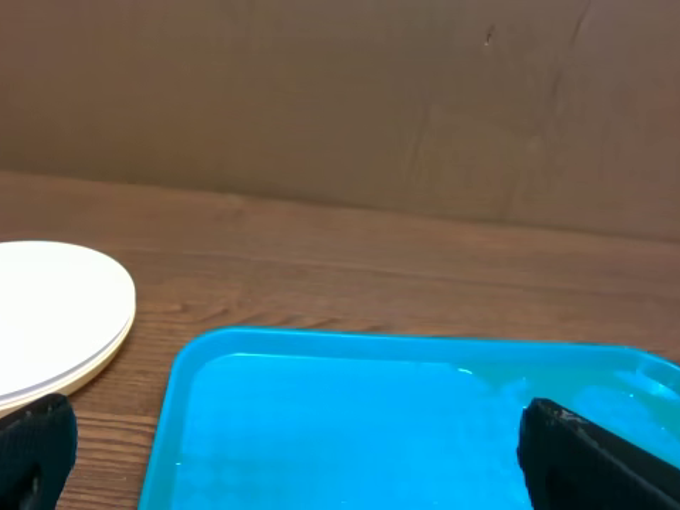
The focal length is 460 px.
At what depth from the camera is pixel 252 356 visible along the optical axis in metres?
0.340

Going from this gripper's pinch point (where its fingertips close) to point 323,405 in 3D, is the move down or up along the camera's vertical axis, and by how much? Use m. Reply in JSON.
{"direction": "down", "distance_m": 0.067}

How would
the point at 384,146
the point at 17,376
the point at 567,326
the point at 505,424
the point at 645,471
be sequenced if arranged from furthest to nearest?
the point at 384,146 > the point at 567,326 > the point at 505,424 > the point at 17,376 > the point at 645,471

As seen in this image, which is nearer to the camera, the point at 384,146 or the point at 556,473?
the point at 556,473

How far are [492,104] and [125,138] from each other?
0.452 metres

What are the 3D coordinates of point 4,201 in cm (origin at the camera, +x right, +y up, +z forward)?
(-37.9, 6.0, 48.5)

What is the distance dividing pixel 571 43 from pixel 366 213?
0.300 m

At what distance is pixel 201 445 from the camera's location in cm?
26.5

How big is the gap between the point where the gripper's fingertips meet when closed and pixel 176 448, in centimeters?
19.8

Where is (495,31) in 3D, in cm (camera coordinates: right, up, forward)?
(17.1, 24.8, 52.5)

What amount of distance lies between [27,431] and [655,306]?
22.88 inches

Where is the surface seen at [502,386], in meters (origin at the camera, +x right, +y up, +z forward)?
(0.121, -0.098, 0.357)

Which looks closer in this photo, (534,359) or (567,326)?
(534,359)

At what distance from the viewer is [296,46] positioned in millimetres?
513

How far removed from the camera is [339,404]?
1.024ft

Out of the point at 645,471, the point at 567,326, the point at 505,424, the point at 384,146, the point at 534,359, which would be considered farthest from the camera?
the point at 384,146

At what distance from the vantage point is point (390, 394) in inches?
12.94

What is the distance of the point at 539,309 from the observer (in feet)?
1.531

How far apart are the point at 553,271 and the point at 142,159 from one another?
514 mm

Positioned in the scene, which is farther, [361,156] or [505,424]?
[361,156]

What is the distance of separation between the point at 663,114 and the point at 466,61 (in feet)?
0.864

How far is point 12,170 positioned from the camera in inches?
22.40

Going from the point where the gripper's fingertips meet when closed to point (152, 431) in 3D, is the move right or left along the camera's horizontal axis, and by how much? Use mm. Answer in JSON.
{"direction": "left", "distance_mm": 105}

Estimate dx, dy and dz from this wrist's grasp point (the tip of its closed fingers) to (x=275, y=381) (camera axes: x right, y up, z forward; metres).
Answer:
(-0.036, -0.055, 0.226)

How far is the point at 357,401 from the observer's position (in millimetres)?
318

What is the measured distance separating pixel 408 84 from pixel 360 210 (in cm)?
16.5

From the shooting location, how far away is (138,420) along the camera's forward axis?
275mm
